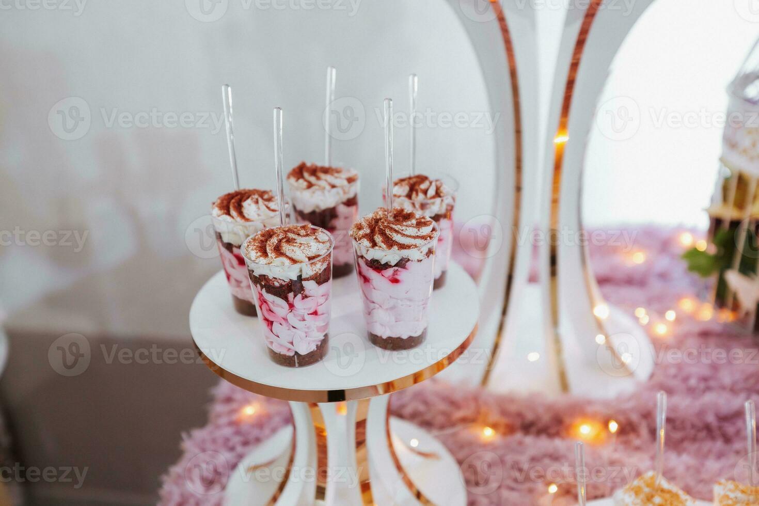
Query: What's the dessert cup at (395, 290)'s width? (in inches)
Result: 1.8 inches.
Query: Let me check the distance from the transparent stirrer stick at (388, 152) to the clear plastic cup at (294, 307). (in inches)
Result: 4.4 inches.
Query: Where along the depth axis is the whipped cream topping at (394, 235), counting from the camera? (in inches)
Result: 20.1 inches.
